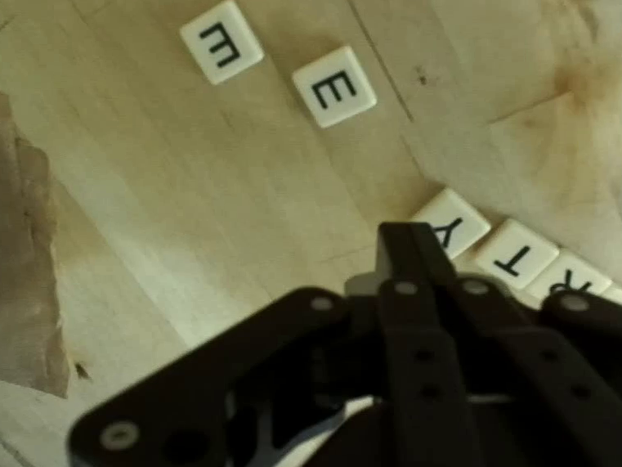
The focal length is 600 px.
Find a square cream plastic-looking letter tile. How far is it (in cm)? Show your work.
Position in the image: (516, 255)
Opposite edges: (489, 238), (541, 271)
Apparent size = sqrt((541 - 489)**2 + (271 - 238)**2) = 62 px
True size ~ 1.9 cm
Depth = focal length * true size / apparent size = 600 * 1.9 / 62 = 18.4 cm
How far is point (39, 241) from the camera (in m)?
0.229
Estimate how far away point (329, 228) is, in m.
0.200
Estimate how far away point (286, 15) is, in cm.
16.7
